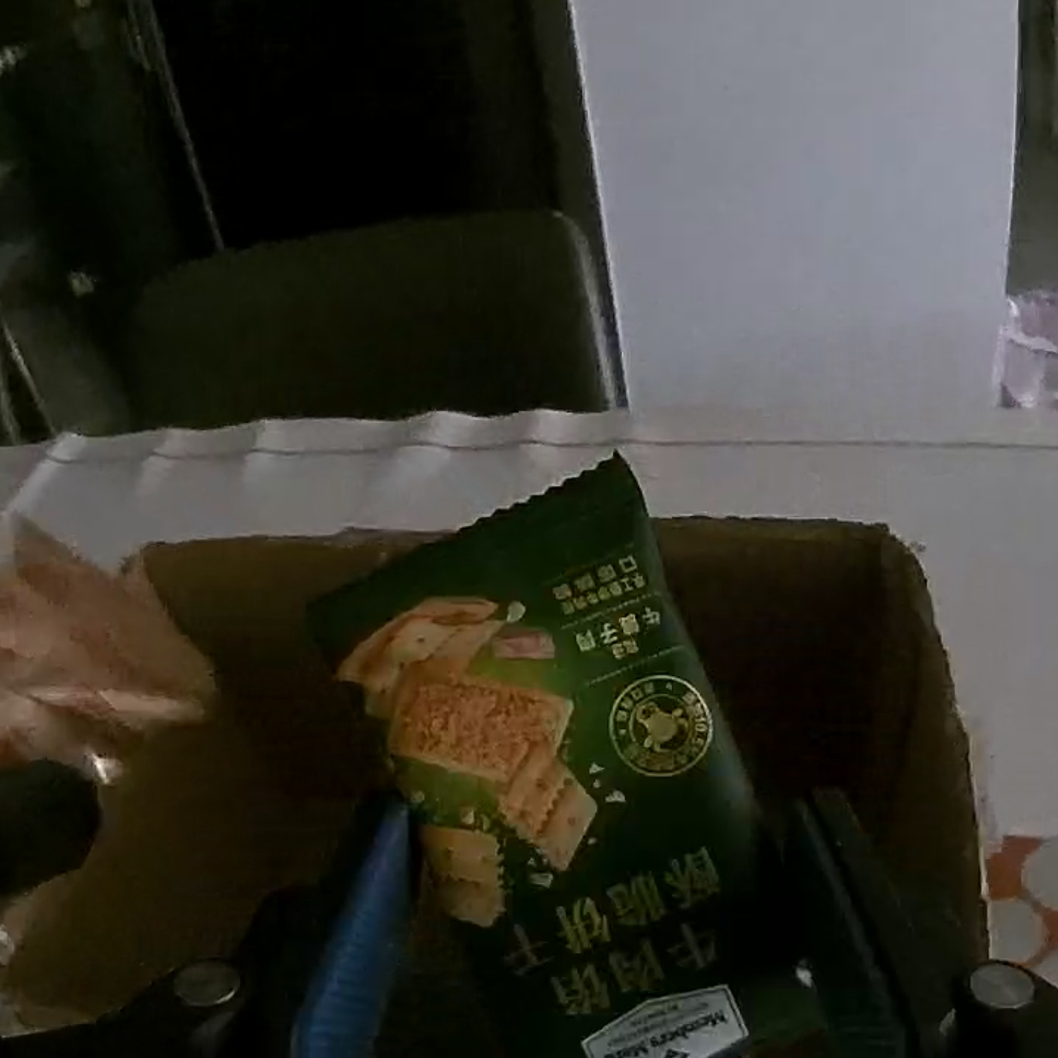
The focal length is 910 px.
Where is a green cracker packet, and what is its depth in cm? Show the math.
Position in the image: (528, 671)
Edges: (424, 853), (729, 736)
Size in the image = √((729 − 424)² + (853 − 736)²) = 327 px
True size ≈ 4.3 cm
Depth = focal length × true size ÷ size in the image = 910 × 4.3 ÷ 327 = 12.0 cm
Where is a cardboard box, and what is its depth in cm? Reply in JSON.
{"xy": [806, 618], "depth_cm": 24.9}
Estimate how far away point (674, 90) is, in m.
1.105
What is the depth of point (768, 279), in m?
1.279
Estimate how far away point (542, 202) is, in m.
1.379
